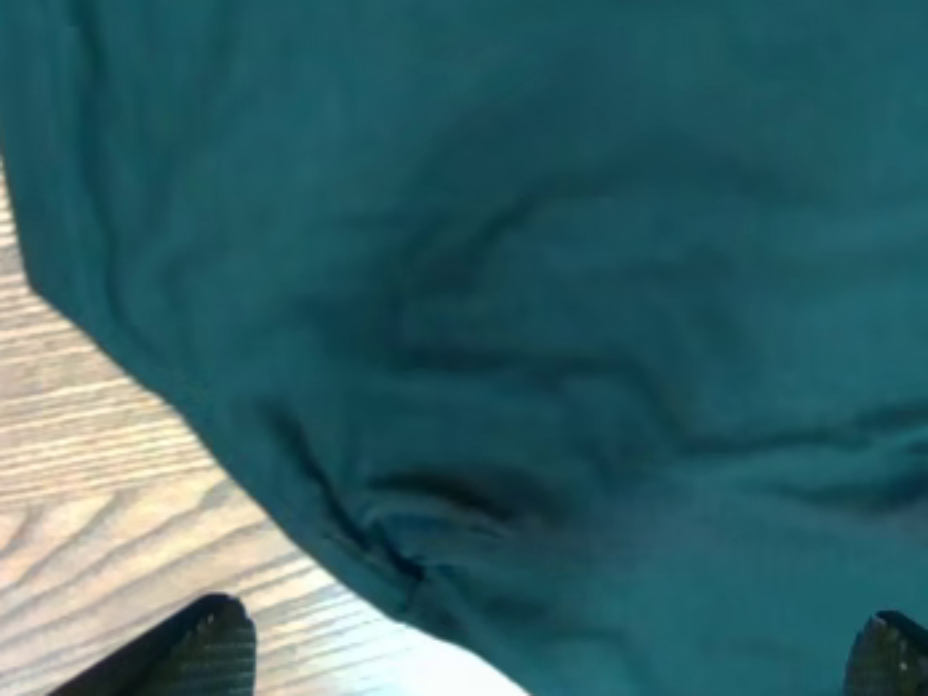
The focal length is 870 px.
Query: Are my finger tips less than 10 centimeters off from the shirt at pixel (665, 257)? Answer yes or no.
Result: no
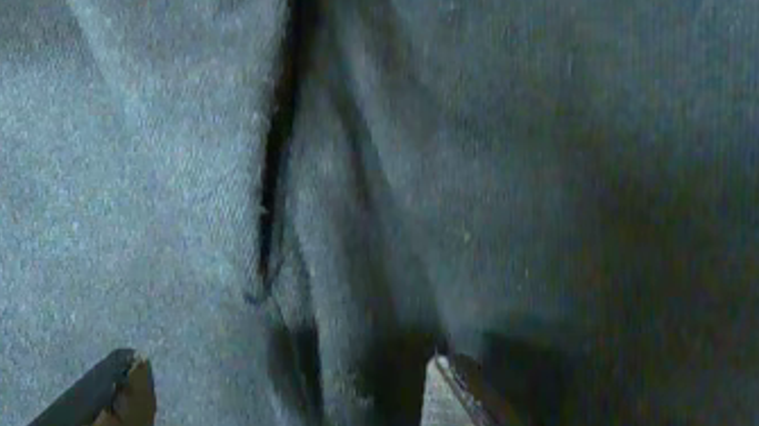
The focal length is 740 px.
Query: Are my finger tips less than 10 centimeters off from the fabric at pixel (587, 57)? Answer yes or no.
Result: yes
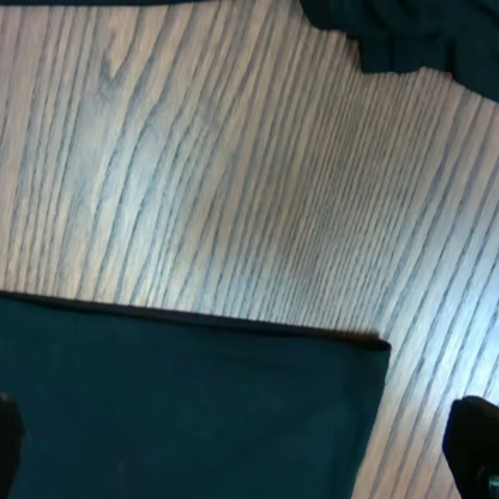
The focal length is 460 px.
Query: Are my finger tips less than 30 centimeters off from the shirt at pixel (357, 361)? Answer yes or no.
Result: yes
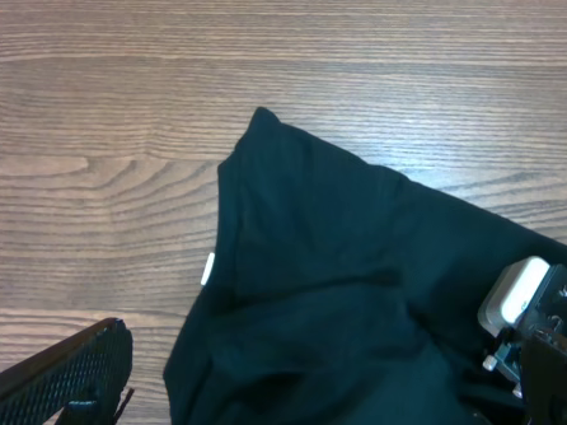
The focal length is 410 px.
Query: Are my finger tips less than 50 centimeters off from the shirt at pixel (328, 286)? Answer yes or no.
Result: yes
